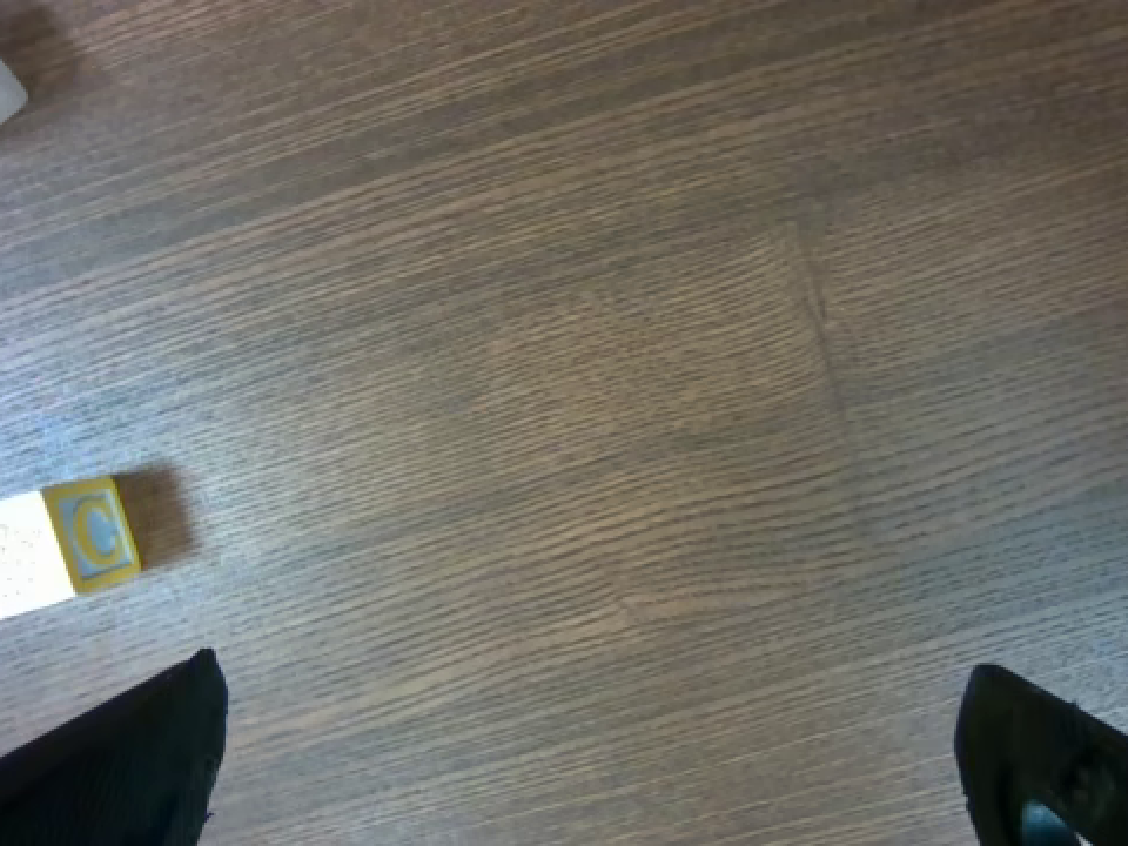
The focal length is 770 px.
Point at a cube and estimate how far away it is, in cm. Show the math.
Pixel: (38, 548)
Edge pixels: (20, 494), (53, 602)
Apparent size = √((53 - 20)² + (602 - 494)²) = 113 px
Actual size ≈ 2.9 cm
Distance = focal length × actual size / apparent size = 770 × 2.9 / 113 = 19.8 cm
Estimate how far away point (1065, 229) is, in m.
0.22
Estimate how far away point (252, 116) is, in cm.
22.0
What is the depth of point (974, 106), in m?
0.22
